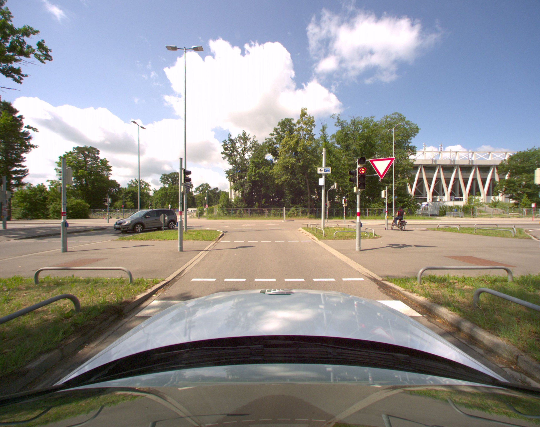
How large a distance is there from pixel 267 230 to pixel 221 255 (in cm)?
863

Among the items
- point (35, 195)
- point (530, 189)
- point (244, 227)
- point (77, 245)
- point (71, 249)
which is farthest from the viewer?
point (530, 189)

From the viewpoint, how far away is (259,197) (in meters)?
45.9

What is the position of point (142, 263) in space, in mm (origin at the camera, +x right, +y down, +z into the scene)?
(-3790, 1466, 5821)

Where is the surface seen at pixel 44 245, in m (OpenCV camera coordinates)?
(-10.21, 1.47, 9.00)

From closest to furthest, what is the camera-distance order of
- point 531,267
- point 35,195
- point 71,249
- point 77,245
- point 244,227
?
point 531,267
point 71,249
point 77,245
point 244,227
point 35,195

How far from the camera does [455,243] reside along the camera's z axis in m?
8.87

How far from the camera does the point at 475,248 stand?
7.71 m

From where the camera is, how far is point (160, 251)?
7.60 metres

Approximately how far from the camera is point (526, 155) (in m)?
58.1

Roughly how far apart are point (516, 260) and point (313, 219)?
32.1m

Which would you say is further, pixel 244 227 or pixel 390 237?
pixel 244 227

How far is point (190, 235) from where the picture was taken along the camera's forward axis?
1174 cm

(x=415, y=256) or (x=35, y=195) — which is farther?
(x=35, y=195)

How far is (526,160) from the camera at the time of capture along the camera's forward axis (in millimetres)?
60398

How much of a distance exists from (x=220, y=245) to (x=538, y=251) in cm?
1194

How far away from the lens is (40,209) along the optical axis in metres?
39.2

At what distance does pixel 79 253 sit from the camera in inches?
281

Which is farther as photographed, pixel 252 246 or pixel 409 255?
pixel 252 246

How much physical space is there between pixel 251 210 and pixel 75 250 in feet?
125

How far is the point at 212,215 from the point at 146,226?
93.0ft

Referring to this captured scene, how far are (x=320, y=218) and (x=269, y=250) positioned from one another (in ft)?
105

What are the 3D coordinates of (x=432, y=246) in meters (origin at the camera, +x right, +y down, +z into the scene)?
(6.41, 1.37, 8.15)
